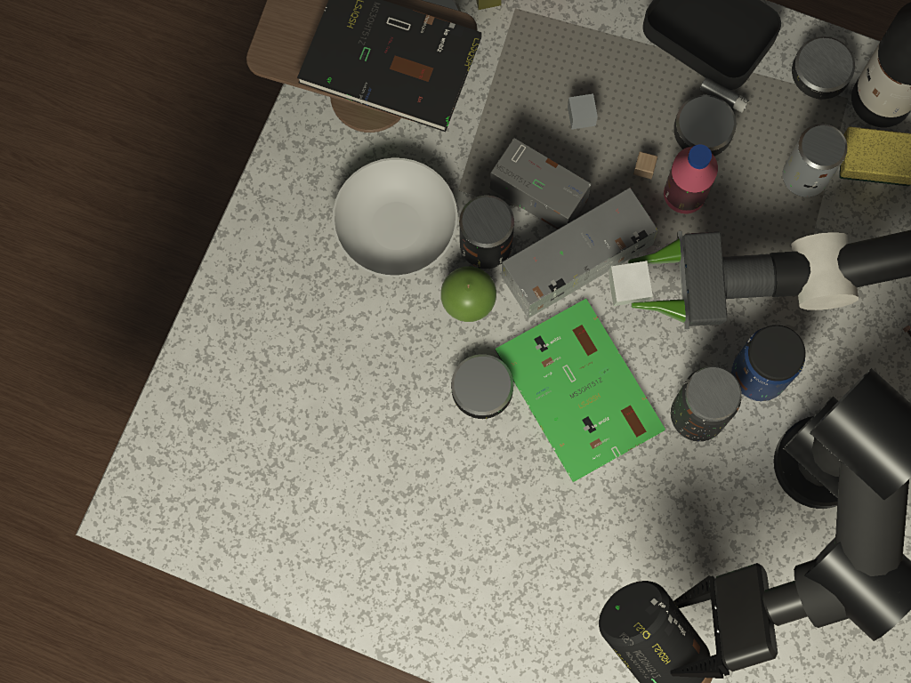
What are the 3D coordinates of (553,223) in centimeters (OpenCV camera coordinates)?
(13.8, -16.5, 222.9)

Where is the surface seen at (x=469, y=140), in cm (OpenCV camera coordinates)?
(2.0, -28.9, 227.7)

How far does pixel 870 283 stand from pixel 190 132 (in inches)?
57.18

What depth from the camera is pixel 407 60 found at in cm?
209.3

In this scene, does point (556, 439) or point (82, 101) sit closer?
point (556, 439)

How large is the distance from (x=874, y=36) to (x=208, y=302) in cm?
151.9

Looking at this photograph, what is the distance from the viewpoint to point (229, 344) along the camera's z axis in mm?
2210

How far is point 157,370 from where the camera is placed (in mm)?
2203

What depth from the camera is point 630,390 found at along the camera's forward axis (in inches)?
85.80

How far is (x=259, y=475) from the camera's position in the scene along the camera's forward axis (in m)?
2.167

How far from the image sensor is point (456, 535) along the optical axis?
2.145m

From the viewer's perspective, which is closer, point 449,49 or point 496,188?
point 449,49

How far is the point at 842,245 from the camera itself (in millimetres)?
2084

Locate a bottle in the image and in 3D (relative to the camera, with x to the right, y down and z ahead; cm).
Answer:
(690, 179), at (31.6, -21.8, 213.1)

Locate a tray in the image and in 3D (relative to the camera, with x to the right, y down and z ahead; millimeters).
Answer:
[714, 36], at (376, -444, 2307)

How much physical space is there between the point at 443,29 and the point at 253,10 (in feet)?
3.538

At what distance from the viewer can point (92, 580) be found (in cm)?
283.2

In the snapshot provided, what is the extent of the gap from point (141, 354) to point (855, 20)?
1.504 m

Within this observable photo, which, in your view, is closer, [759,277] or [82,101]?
[759,277]
